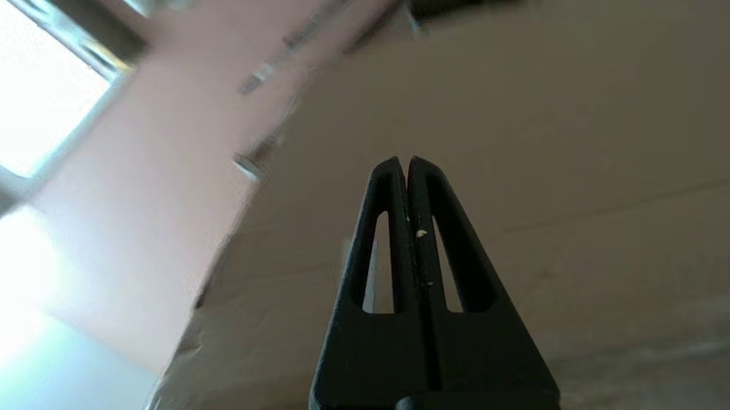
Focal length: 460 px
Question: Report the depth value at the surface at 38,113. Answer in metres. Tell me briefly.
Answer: Relative to the camera, the surface at 38,113 sits at a depth of 1.50 m.

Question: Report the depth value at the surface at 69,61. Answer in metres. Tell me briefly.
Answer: Relative to the camera, the surface at 69,61 sits at a depth of 1.42 m.

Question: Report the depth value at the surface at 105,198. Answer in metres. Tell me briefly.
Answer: Relative to the camera, the surface at 105,198 sits at a depth of 1.65 m.

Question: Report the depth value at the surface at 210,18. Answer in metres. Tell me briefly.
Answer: Relative to the camera, the surface at 210,18 sits at a depth of 1.36 m.

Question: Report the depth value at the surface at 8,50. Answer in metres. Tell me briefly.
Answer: Relative to the camera, the surface at 8,50 sits at a depth of 1.40 m.

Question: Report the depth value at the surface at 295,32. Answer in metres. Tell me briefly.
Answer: Relative to the camera, the surface at 295,32 sits at a depth of 1.37 m.

